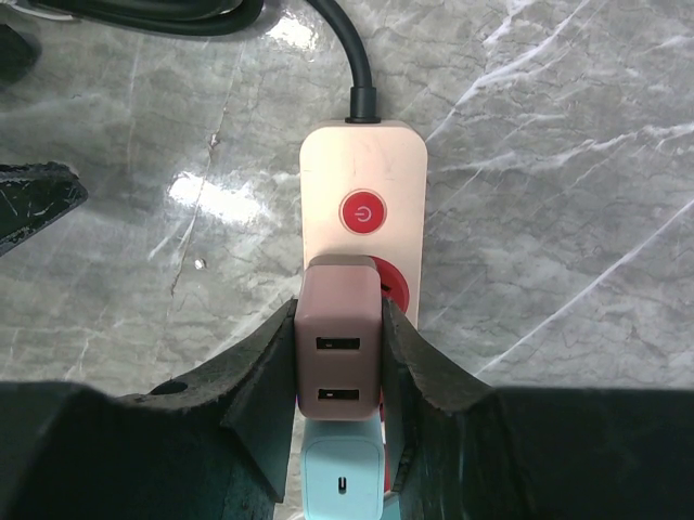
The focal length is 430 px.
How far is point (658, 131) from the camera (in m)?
0.175
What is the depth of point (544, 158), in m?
0.179
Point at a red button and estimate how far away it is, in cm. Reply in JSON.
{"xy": [362, 206], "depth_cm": 15.5}
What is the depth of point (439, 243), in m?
0.192
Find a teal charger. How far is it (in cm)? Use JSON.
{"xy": [343, 454], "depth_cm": 13.9}
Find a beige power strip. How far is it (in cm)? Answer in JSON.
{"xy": [362, 170], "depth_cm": 15.2}
